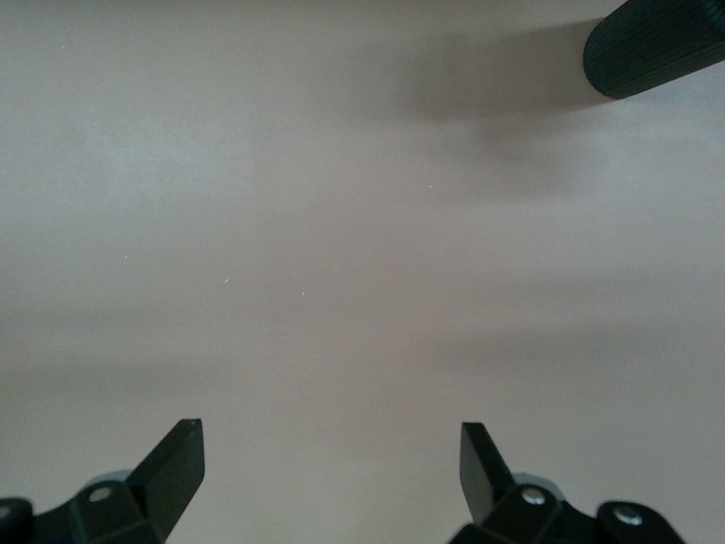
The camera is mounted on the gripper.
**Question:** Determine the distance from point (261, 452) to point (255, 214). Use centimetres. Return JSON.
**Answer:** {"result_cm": 32.5}

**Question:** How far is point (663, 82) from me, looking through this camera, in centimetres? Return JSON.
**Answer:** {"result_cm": 45.2}

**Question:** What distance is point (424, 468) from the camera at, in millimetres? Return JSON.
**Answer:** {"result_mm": 606}

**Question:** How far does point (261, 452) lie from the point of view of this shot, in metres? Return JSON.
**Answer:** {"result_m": 0.601}

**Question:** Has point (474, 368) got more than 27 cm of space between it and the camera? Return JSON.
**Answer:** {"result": true}

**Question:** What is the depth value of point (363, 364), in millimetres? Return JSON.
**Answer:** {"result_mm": 581}

